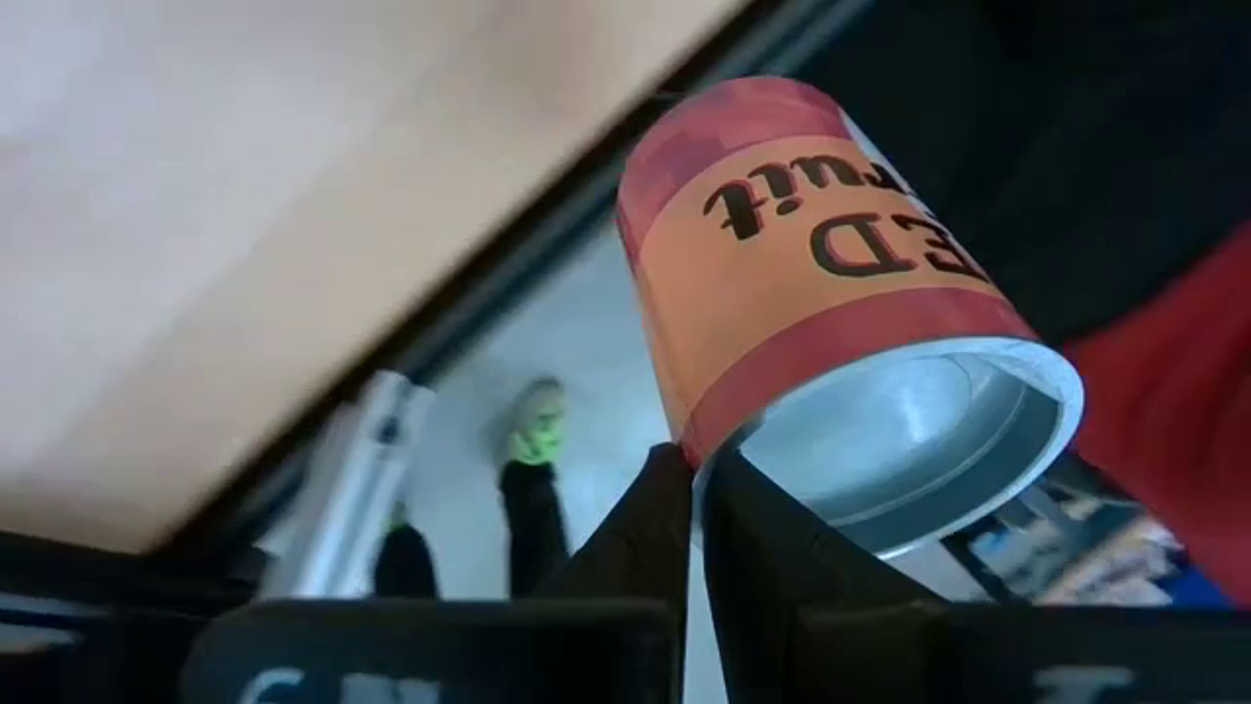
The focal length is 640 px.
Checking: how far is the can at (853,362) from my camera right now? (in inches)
3.4 in
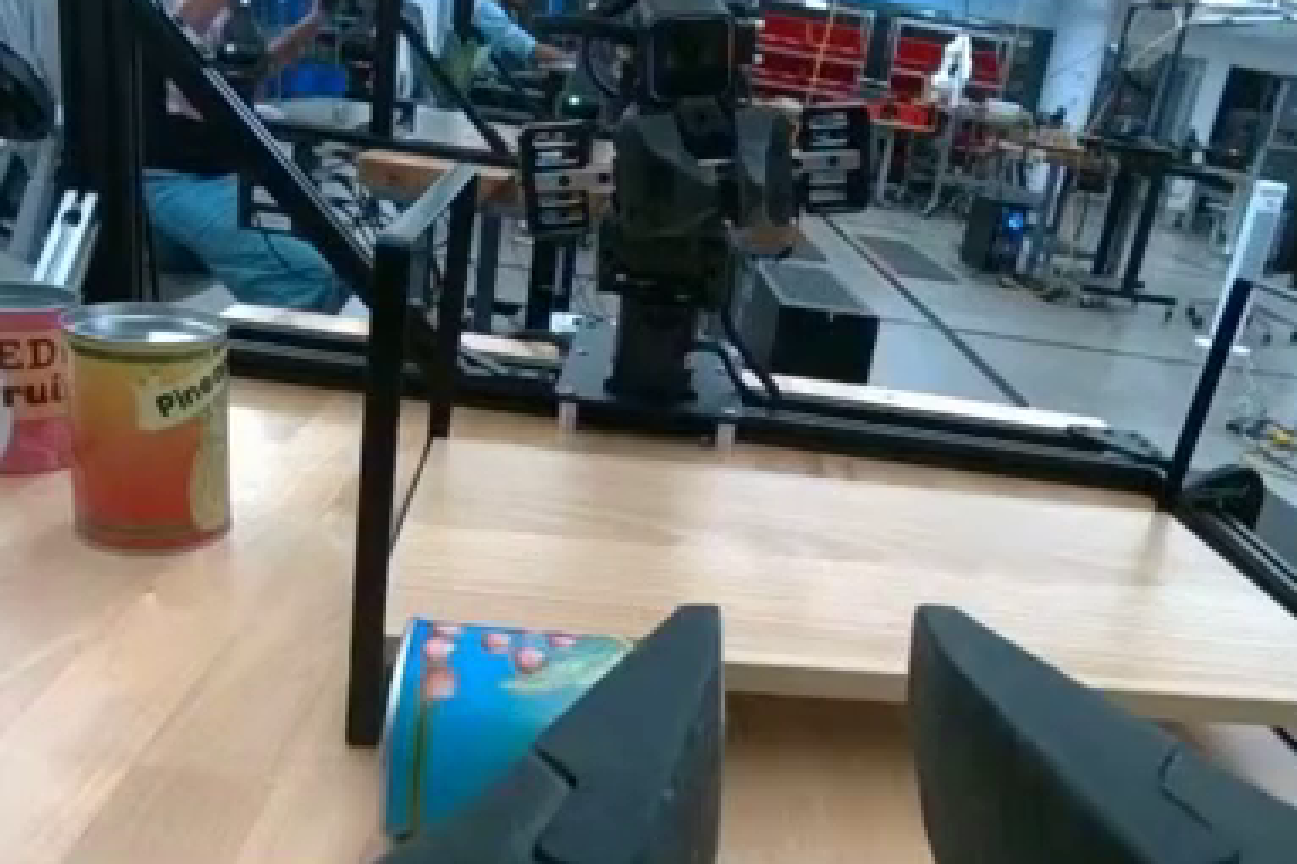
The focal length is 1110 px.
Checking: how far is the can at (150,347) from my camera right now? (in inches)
18.1 in
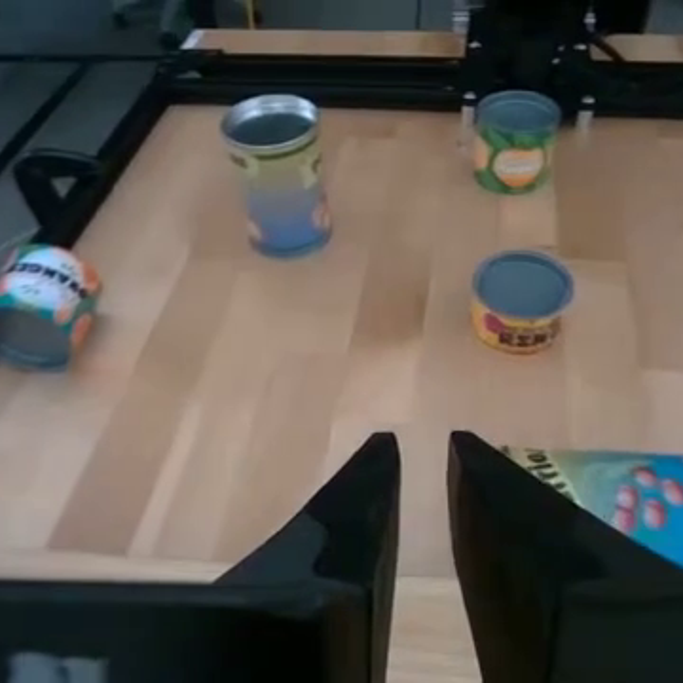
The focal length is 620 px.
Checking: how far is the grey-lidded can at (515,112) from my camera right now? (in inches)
19.4 in
